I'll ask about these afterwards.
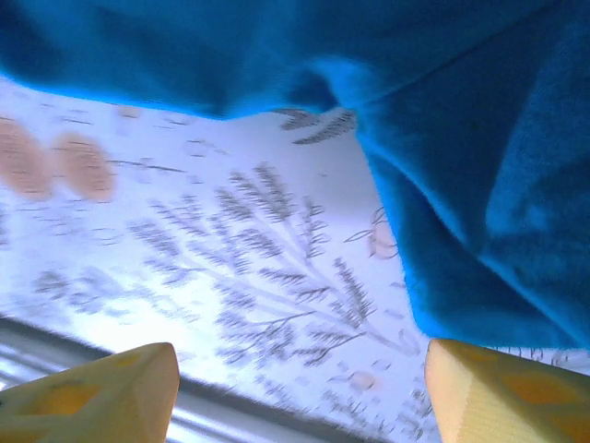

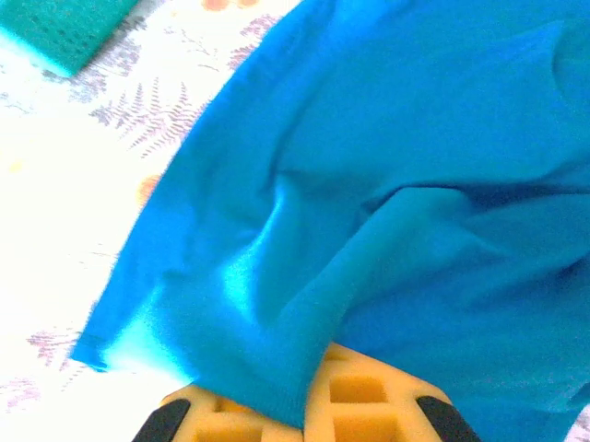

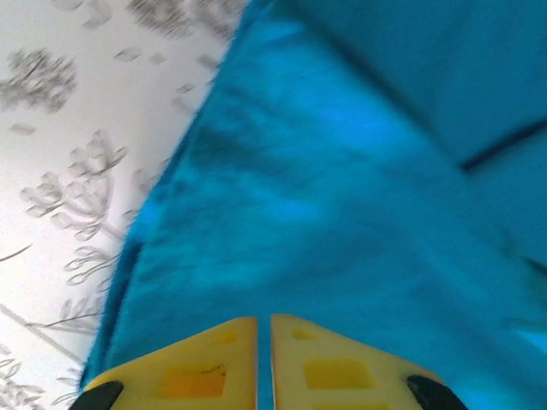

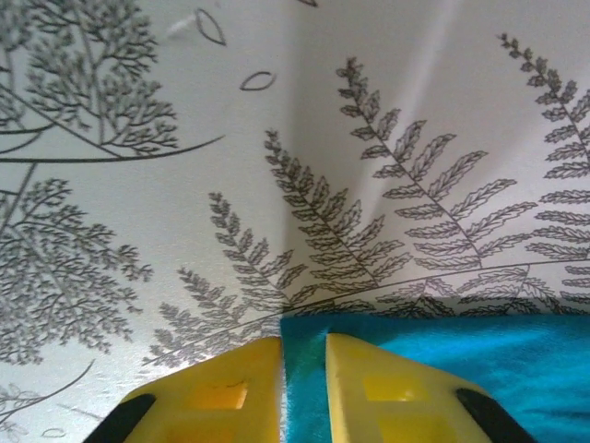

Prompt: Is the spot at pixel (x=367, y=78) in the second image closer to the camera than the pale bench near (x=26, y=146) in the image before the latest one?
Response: no

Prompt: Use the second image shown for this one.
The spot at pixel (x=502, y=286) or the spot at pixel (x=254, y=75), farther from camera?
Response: spot at pixel (x=254, y=75)

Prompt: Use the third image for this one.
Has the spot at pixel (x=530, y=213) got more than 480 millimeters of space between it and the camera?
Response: no

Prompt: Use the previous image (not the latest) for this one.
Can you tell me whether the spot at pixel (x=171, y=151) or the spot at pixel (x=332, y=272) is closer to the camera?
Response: spot at pixel (x=171, y=151)

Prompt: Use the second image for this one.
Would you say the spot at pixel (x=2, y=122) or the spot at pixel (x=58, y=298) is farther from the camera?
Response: spot at pixel (x=2, y=122)

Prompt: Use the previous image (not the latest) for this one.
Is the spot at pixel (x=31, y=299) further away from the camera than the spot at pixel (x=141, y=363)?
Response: yes

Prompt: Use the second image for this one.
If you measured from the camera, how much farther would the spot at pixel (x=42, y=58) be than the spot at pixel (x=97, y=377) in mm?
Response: 91

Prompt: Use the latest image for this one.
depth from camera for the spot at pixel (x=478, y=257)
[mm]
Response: 84

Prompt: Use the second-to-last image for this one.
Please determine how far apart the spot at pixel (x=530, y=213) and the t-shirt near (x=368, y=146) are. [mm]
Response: 97

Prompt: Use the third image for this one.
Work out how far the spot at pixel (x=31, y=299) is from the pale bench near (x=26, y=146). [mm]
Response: 52

